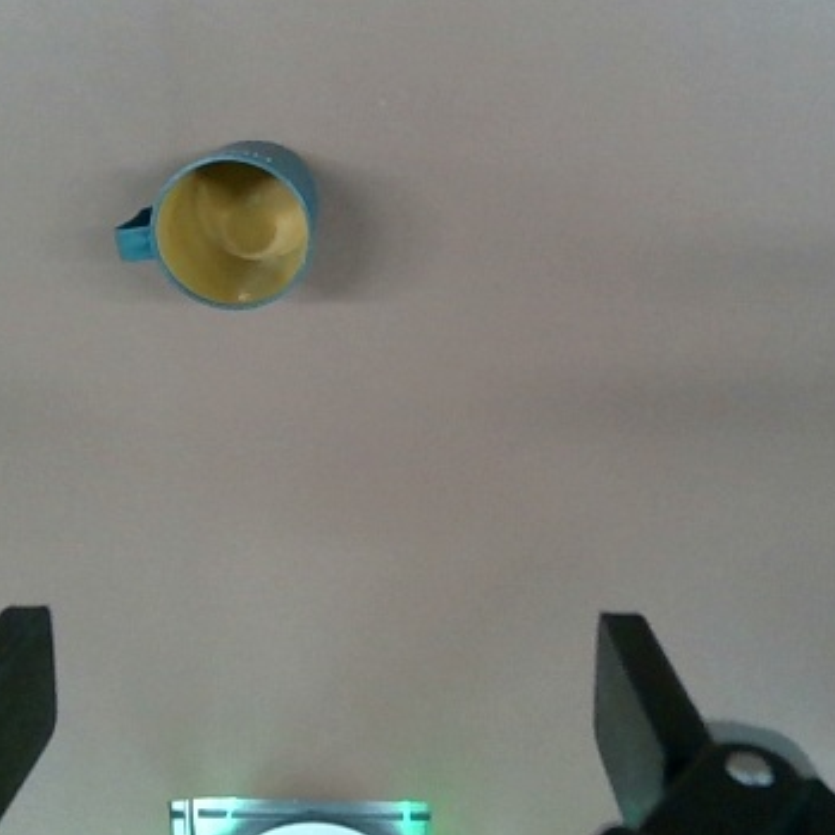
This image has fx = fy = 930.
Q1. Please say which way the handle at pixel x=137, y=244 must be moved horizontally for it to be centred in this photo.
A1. Right

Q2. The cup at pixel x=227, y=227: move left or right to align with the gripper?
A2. Right

